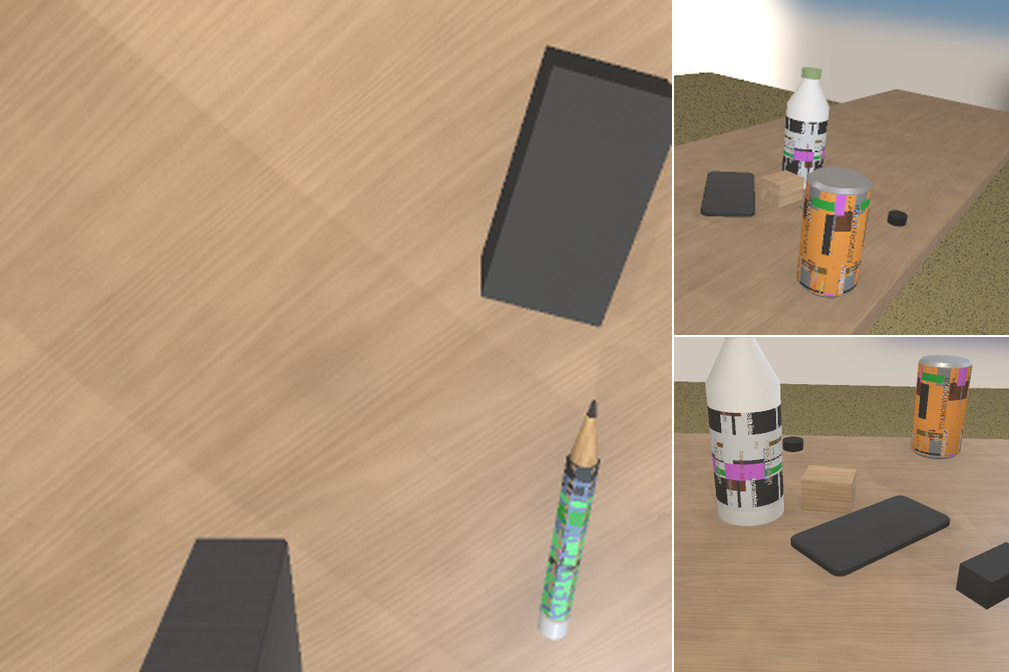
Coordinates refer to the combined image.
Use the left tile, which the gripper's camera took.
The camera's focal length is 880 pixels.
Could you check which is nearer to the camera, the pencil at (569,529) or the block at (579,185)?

the block

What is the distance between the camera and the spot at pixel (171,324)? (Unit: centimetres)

~25.4cm

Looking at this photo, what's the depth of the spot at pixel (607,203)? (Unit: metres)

~0.192m

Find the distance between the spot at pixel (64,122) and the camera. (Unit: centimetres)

~23.0cm

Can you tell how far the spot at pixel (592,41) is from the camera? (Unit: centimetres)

~19.9cm

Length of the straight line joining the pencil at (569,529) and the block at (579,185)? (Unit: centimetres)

~11.2cm

